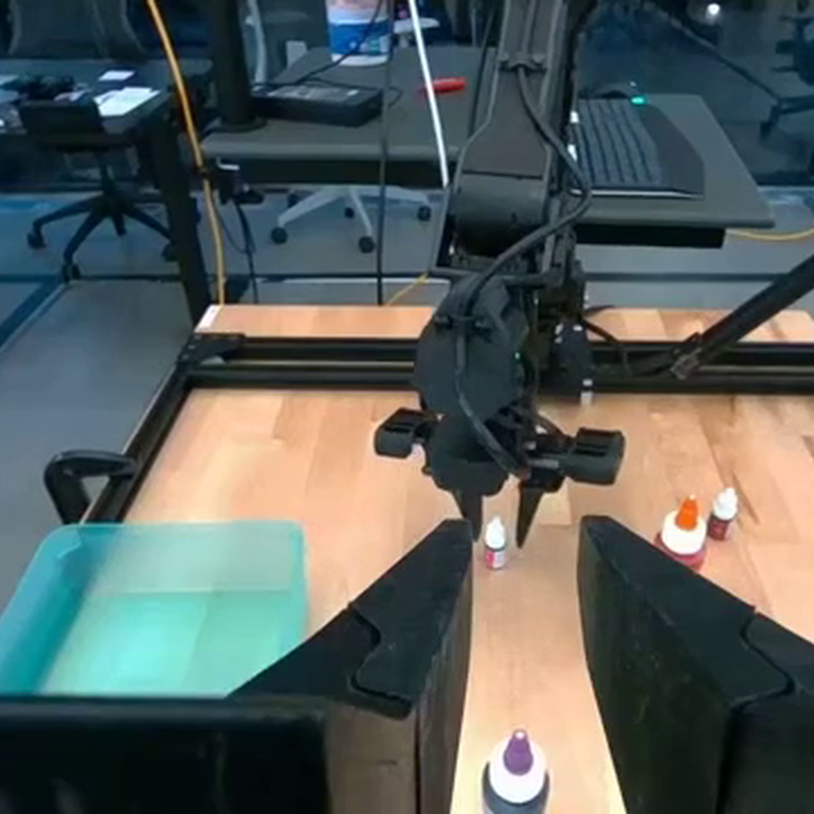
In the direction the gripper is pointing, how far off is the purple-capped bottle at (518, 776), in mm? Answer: Approx. 176 mm.
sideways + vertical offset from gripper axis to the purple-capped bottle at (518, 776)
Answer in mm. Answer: 19 mm right, then 231 mm down.
